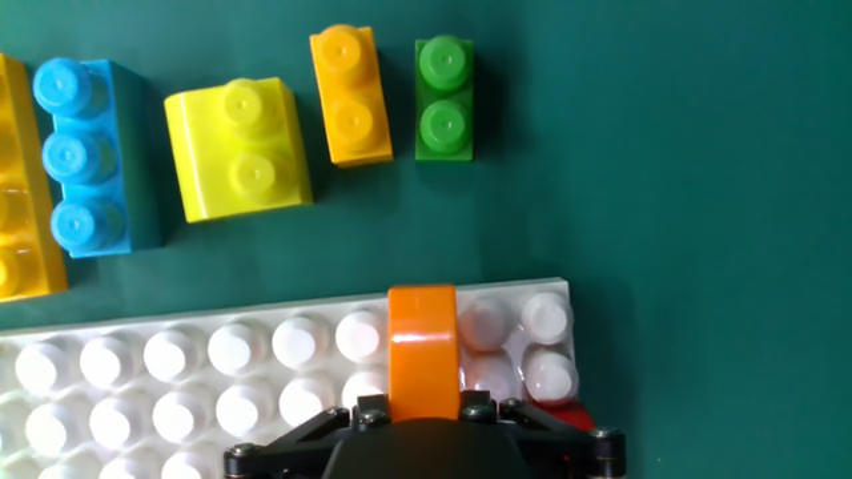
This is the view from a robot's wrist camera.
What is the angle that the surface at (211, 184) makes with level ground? 5°
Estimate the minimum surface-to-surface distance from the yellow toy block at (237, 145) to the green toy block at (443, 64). 6 cm
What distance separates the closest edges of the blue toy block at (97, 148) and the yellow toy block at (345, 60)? 10 cm
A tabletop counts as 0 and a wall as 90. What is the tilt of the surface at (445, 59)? 7°
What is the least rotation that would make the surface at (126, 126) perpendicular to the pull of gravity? 89°
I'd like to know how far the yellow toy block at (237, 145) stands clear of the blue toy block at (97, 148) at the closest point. 2 cm
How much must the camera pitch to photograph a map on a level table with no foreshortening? 3°
